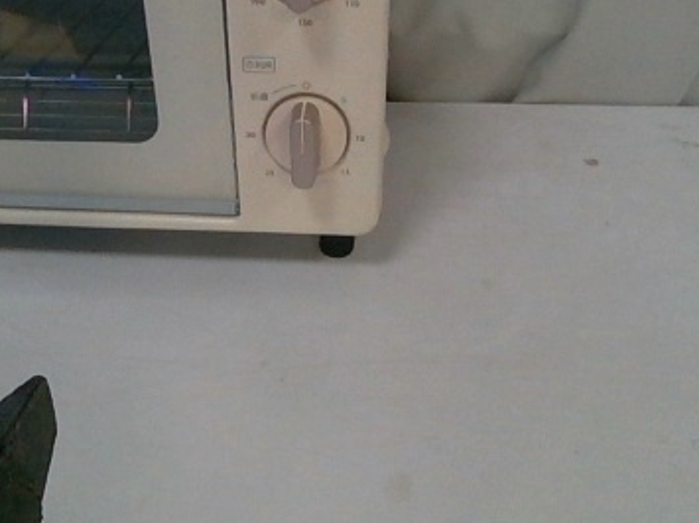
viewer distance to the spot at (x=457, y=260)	0.395 metres
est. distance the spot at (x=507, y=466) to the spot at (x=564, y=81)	0.332 metres
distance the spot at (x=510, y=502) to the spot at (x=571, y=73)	0.349 metres
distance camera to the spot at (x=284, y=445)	0.294 metres
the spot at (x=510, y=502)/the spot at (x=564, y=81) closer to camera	the spot at (x=510, y=502)
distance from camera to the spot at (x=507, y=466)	0.290 metres
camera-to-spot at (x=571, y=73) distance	0.537 metres
